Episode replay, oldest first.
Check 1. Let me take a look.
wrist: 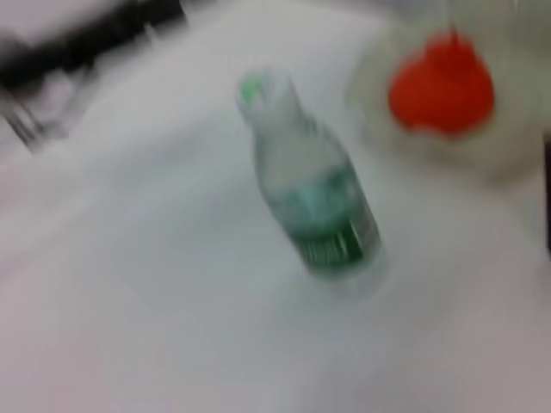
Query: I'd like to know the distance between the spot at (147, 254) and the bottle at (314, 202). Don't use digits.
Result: Twenty-three centimetres
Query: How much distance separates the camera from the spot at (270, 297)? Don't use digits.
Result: Thirty-nine centimetres
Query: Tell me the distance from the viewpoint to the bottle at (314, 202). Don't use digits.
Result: Thirty-one centimetres
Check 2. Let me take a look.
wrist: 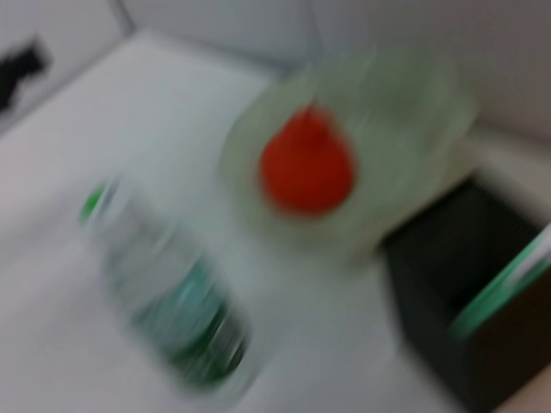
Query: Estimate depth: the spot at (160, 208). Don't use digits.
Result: Fifty-six centimetres
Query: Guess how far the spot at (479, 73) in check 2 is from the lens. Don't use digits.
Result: Forty-six centimetres
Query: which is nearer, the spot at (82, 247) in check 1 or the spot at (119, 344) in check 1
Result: The spot at (119, 344) in check 1
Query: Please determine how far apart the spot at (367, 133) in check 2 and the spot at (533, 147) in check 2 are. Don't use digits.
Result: Fifteen centimetres
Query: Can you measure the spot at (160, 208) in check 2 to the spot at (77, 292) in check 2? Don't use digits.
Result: Twelve centimetres
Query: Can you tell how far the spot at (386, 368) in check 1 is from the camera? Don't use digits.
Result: Thirty-two centimetres
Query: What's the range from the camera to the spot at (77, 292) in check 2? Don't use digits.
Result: Fifty-one centimetres
